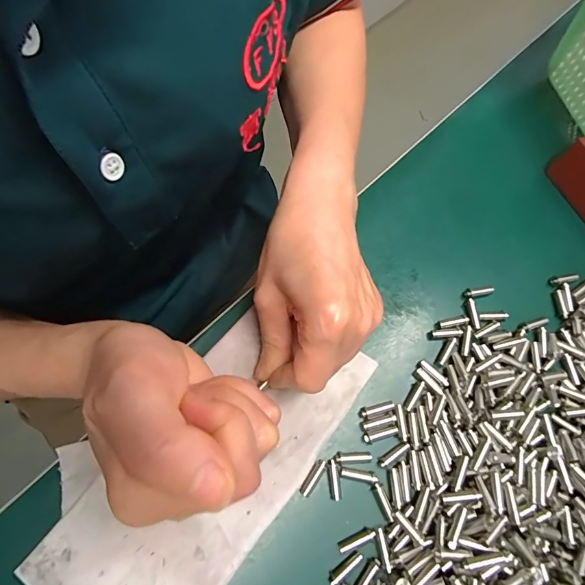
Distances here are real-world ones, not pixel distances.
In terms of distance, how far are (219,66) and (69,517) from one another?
22.7 centimetres

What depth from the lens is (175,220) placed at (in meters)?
0.223

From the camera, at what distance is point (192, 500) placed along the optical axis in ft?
0.380

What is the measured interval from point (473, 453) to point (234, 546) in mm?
141

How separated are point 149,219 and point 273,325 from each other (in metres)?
0.084

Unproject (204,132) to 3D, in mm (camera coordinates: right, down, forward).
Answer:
(-39, -73, 182)

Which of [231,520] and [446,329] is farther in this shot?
[446,329]

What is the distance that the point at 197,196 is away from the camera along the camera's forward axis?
8.57 inches

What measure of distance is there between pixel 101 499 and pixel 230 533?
0.069 meters

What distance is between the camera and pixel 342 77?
26.9 cm

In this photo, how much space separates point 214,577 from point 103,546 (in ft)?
0.188

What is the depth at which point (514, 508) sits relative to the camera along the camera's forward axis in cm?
20.1

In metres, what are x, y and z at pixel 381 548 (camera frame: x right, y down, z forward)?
(0.048, 0.138, 0.203)

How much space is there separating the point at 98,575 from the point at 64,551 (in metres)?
0.021

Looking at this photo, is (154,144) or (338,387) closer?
(154,144)

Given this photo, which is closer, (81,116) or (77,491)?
(81,116)

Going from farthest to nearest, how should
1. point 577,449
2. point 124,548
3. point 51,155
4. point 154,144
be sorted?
1. point 577,449
2. point 124,548
3. point 154,144
4. point 51,155

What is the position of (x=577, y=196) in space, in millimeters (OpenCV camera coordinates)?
(224, -75, 295)

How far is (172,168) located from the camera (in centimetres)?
18.6

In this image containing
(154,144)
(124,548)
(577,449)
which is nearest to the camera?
(154,144)

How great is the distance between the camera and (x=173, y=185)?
0.636 feet

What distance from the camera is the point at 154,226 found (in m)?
0.211

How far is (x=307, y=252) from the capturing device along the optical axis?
7.71 inches
